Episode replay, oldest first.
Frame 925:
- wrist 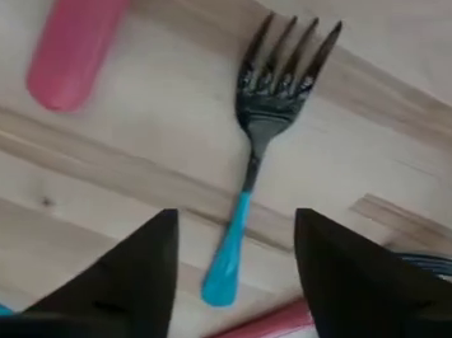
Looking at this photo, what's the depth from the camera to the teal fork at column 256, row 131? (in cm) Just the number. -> 14
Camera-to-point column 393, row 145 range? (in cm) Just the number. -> 14
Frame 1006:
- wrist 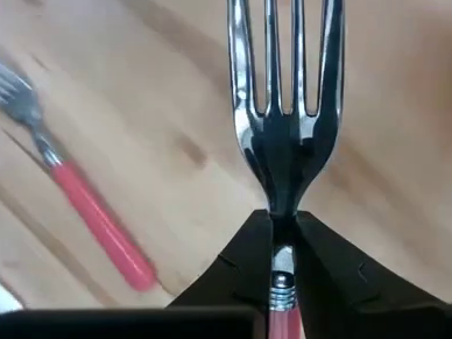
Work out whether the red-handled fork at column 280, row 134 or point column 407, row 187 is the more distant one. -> point column 407, row 187
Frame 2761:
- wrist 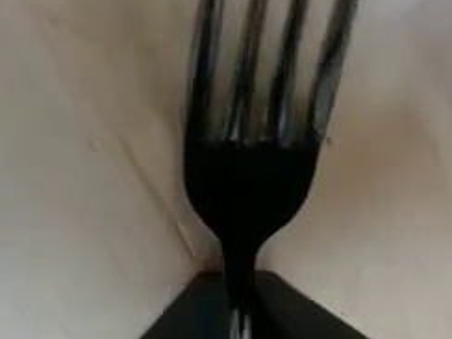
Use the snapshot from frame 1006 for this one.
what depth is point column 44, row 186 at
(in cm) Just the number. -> 26
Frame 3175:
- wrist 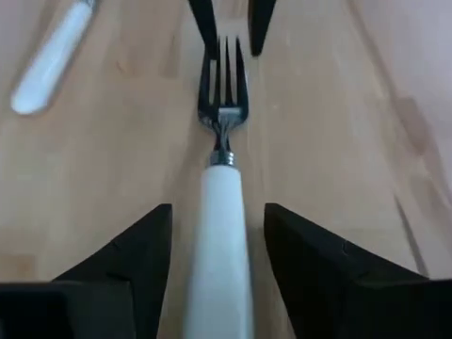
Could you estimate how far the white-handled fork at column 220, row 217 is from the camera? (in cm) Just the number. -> 10
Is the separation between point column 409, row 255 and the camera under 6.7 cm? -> no
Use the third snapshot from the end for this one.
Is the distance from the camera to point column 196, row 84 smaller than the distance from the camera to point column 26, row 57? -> yes
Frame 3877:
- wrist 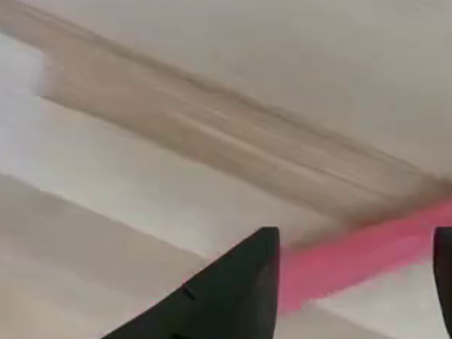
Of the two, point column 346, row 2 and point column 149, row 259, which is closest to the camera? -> point column 346, row 2
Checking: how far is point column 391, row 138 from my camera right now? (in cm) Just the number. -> 13
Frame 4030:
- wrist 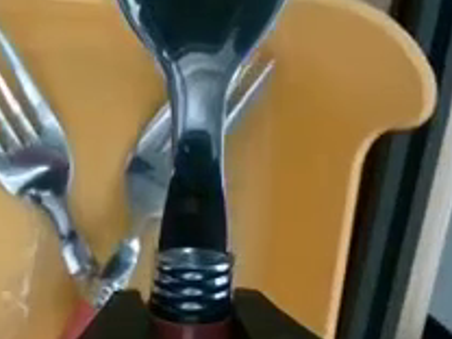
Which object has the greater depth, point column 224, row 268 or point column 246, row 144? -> point column 246, row 144
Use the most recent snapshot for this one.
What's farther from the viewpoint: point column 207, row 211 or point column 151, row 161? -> point column 151, row 161
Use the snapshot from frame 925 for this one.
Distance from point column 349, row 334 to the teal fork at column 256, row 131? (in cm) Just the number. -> 8
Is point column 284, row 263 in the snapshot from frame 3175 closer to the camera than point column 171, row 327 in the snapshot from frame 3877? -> no
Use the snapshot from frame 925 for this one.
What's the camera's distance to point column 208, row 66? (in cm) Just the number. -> 13
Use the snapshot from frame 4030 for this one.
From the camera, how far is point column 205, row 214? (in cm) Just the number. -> 10
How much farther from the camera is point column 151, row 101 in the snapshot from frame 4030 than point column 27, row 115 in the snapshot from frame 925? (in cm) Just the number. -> 9
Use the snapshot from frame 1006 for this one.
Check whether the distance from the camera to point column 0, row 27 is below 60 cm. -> yes
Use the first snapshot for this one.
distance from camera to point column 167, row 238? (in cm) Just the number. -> 9
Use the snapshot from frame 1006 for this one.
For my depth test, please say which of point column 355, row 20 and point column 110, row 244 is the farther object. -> point column 110, row 244
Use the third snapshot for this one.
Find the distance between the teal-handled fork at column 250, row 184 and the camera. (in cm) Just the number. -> 8
